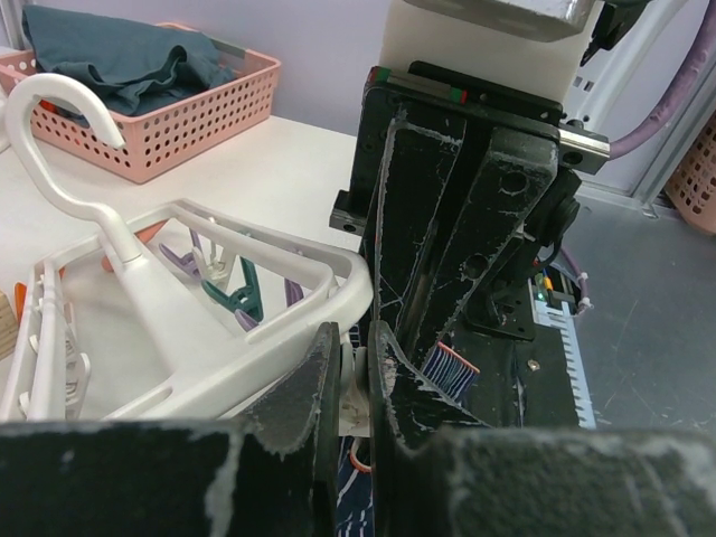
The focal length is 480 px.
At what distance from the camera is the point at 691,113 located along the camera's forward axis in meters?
0.668

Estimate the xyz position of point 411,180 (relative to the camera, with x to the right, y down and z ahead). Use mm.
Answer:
(16, -27, 149)

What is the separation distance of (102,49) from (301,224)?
322 millimetres

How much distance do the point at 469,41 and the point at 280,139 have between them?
22.88 inches

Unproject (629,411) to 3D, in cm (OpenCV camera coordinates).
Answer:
(23.9, 12.6, 42.0)

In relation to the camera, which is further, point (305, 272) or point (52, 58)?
point (52, 58)

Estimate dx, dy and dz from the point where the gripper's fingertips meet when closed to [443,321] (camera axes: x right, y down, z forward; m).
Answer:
(0.031, 0.000, 0.022)

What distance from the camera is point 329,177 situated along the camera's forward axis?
636 millimetres

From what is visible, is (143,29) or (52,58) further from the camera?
(143,29)

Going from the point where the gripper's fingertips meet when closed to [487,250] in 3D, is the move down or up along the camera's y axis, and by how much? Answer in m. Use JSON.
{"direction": "up", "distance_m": 0.025}

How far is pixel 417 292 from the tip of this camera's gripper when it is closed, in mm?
33

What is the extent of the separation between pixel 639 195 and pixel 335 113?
497 millimetres

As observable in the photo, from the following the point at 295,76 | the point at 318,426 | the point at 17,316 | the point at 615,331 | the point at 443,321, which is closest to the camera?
the point at 318,426

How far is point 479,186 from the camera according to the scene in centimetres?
14.5

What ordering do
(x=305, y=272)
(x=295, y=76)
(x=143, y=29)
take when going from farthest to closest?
(x=295, y=76)
(x=143, y=29)
(x=305, y=272)

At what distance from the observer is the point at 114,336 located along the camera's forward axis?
1.261ft

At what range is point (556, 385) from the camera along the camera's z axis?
1.392ft

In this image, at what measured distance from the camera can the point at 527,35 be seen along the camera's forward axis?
0.416 ft

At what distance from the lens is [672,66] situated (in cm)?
63.5

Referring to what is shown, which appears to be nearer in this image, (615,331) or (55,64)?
(615,331)

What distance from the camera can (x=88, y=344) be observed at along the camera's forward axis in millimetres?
375

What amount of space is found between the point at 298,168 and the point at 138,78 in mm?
214

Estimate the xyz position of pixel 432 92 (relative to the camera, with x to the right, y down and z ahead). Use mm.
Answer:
(22, -52, 143)

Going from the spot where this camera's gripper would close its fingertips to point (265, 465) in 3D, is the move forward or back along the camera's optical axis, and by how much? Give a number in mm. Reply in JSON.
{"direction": "back", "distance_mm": 115}

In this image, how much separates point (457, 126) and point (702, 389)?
0.464 m

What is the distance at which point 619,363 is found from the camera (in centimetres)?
46.5

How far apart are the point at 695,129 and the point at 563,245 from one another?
0.287 m
